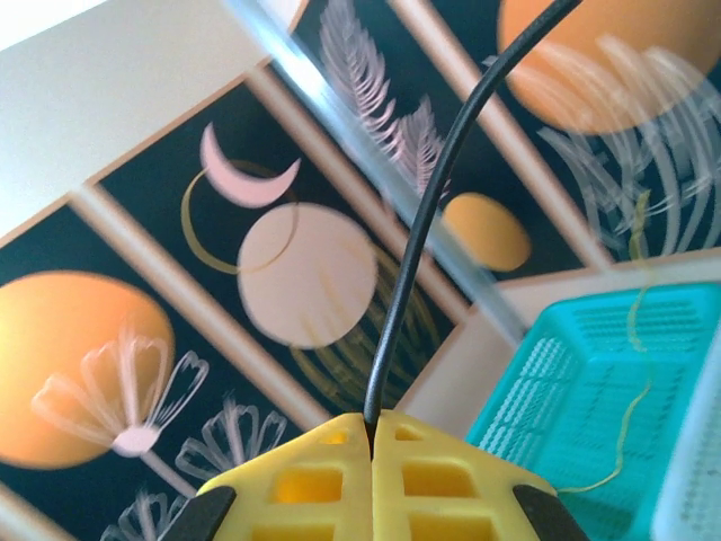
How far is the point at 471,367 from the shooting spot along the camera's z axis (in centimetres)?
90.4

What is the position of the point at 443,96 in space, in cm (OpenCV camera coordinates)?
(12.6, -27.0, 67.1)

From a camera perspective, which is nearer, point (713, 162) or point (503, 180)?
point (713, 162)

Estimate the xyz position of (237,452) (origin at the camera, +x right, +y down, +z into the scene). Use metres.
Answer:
(-0.192, 0.277, 0.692)

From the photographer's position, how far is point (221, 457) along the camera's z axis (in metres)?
0.681

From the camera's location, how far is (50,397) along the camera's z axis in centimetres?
59.4

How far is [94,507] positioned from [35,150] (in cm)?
50.1

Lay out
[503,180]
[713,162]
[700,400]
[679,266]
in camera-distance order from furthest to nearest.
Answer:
[503,180]
[679,266]
[713,162]
[700,400]

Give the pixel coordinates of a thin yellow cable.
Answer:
[637, 339]

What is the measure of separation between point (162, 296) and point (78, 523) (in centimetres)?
32.1

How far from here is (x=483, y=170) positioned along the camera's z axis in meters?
0.721

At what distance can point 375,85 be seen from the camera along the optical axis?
0.743 metres

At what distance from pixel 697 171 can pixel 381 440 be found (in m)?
0.601

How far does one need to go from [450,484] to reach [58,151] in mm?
746

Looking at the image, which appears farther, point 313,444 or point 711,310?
point 711,310

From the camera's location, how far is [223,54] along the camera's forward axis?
758 mm

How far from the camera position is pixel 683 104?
0.474m

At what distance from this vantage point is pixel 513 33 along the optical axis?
53.7 cm
